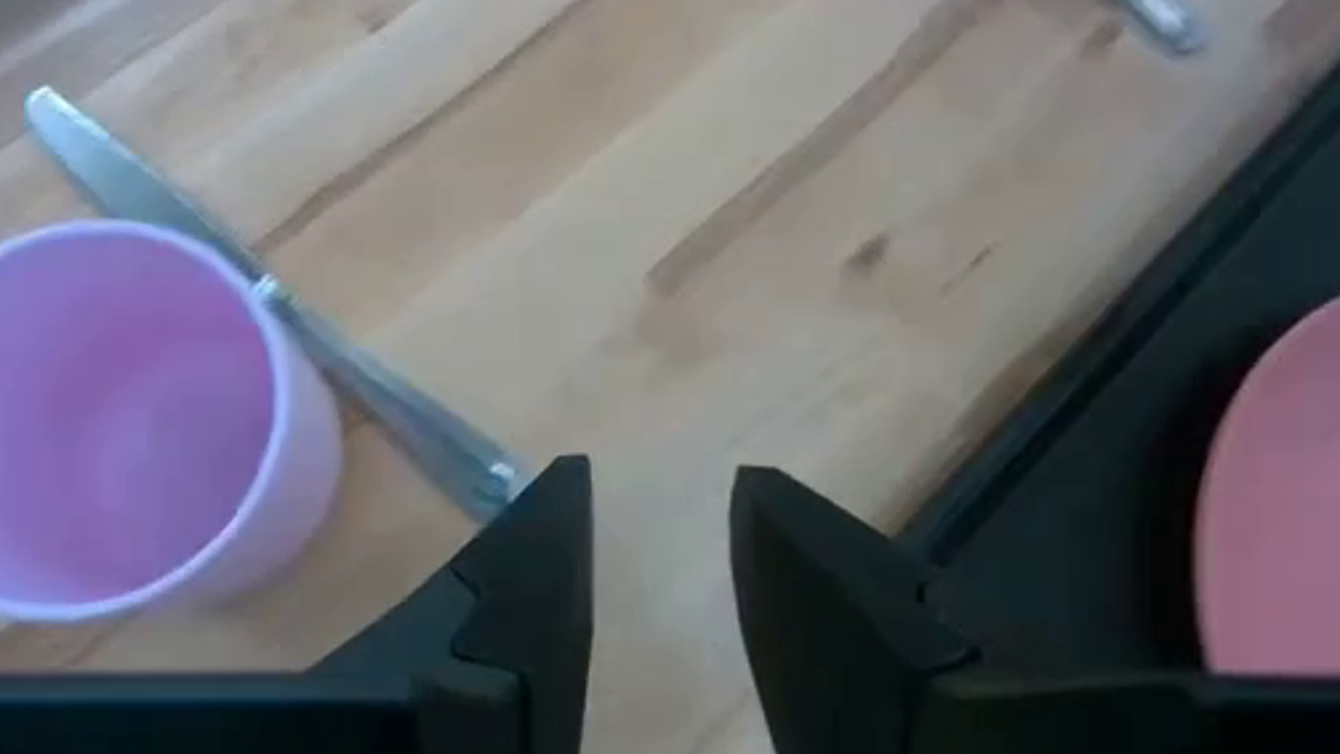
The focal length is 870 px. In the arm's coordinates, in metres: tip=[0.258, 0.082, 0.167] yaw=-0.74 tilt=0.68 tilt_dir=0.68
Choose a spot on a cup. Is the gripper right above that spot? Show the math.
Cup: at (102, 427)
Where the gripper would land: (554, 577)
Offset right in the picture ≈ -0.140 m
Offset up in the picture ≈ 0.043 m
Picture right, in the arm's axes = (cos(yaw), sin(yaw)) = (cos(-0.74), sin(-0.74)) = (0.738, -0.674)
Picture up, in the arm's axes = (-sin(yaw), cos(yaw)) = (0.674, 0.738)
Move = offset right × picture right + offset up × picture up = -0.140 × (0.738, -0.674) + 0.043 × (0.674, 0.738) = (-0.074, 0.126) m
Goal = tip + move = (0.258, 0.082) + (-0.074, 0.126) = (0.184, 0.208) m
Distance to move = √((-0.074)² + 0.126²) = 0.146 m
Lined up (within 0.02 m)? 0.146 ≥ 0.02, so no
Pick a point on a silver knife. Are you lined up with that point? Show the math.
Silver knife: at (456, 454)
Where the gripper would land: (554, 577)
Offset right in the picture ≈ -0.032 m
Offset up in the picture ≈ 0.038 m
Picture right, in the arm's axes = (cos(yaw), sin(yaw)) = (cos(-0.74), sin(-0.74)) = (0.738, -0.674)
Picture up, in the arm's axes = (-sin(yaw), cos(yaw)) = (0.674, 0.738)
Move = offset right × picture right + offset up × picture up = -0.032 × (0.738, -0.674) + 0.038 × (0.674, 0.738) = (0.002, 0.050) m
Goal = tip + move = (0.258, 0.082) + (0.002, 0.050) = (0.260, 0.132) m
Distance to move = √(0.002² + 0.050²) = 0.050 m
Lined up (within 0.02 m)? 0.050 ≥ 0.02, so no
